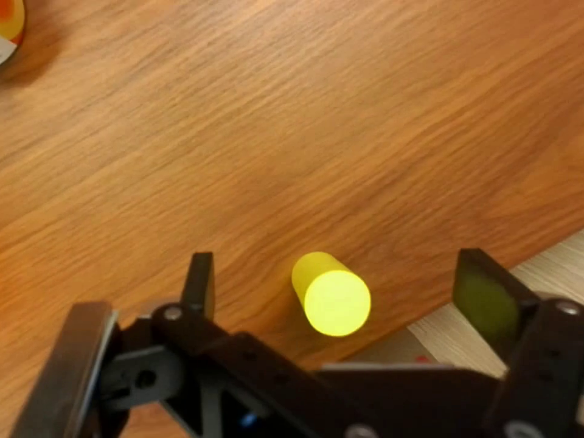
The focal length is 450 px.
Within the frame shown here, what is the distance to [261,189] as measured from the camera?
0.261 m

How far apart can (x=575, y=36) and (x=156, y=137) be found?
0.801 ft

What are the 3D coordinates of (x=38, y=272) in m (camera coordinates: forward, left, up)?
(0.255, 0.151, -0.032)

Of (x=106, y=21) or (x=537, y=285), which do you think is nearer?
(x=106, y=21)

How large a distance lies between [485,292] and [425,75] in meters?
0.157

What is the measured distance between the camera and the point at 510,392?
8.1 centimetres

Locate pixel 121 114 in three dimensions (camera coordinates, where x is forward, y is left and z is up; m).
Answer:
(0.251, 0.098, 0.061)

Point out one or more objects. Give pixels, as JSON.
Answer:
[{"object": "cylinder", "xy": [337, 303]}]

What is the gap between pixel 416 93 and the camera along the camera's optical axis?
0.860 feet

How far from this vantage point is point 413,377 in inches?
3.78

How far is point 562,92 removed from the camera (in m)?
0.267

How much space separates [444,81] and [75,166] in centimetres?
21.8

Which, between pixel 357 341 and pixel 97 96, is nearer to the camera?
pixel 97 96

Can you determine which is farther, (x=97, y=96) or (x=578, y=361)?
(x=97, y=96)

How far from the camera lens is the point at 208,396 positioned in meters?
0.094

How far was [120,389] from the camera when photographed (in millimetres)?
107

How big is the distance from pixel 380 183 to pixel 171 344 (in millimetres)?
188

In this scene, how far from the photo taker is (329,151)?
0.858 ft
